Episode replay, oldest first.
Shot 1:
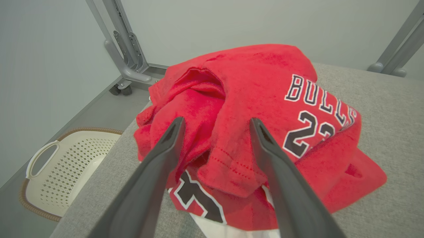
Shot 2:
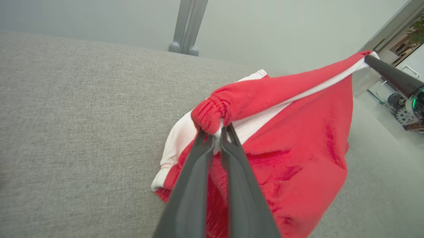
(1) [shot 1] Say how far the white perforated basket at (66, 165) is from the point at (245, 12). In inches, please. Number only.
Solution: 30.0
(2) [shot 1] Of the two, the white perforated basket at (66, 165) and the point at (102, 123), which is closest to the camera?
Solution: white perforated basket at (66, 165)
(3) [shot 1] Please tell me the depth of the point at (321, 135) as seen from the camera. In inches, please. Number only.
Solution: 4.2
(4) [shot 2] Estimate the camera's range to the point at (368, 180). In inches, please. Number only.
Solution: 9.6
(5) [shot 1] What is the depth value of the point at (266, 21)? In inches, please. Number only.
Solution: 20.9
